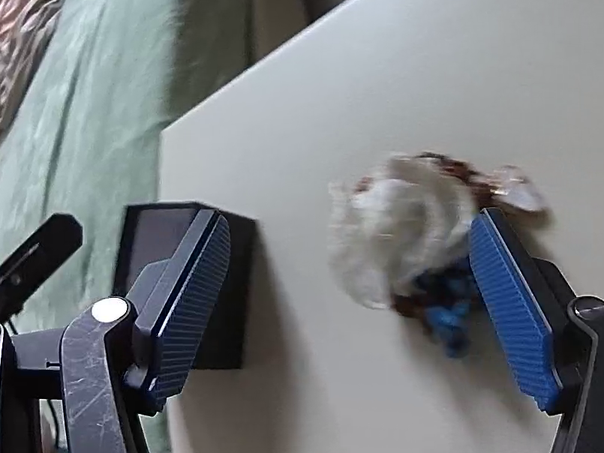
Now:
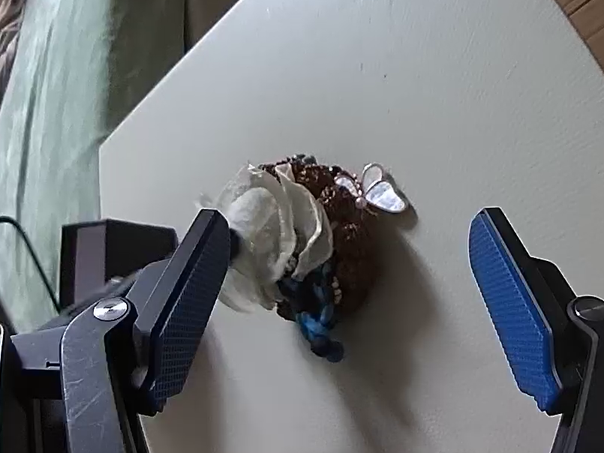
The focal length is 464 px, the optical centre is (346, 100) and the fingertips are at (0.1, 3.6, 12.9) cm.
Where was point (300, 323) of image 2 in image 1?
[424, 318]
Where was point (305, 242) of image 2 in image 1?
[446, 235]
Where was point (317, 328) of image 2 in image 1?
[452, 321]
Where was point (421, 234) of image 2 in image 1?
[556, 235]
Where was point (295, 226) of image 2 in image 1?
[438, 218]
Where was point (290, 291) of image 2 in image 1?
[425, 284]
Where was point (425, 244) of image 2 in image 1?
[561, 244]
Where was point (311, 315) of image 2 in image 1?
[445, 308]
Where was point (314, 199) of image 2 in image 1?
[461, 193]
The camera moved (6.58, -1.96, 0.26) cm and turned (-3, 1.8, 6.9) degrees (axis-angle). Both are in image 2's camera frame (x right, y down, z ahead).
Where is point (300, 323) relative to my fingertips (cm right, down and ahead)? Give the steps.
Same point in image 1: (424, 318)
Lens distortion: too large to triangulate
Estimated depth: about 20.3 cm
Right of the camera: about -2.2 cm
Down from the camera: about 10.7 cm
Offset = (right, down, depth) - fingertips = (-2.2, 10.7, 20.3) - (0.1, 3.6, 12.9) = (-2.3, 7.1, 7.4) cm
Between the fingers? no
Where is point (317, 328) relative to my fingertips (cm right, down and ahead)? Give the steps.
Same point in image 1: (452, 321)
Lens distortion: too large to triangulate
Estimated depth: about 19.1 cm
Right of the camera: about -1.3 cm
Down from the camera: about 10.3 cm
Offset = (right, down, depth) - fingertips = (-1.3, 10.3, 19.1) - (0.1, 3.6, 12.9) = (-1.4, 6.7, 6.2) cm
Between the fingers? no
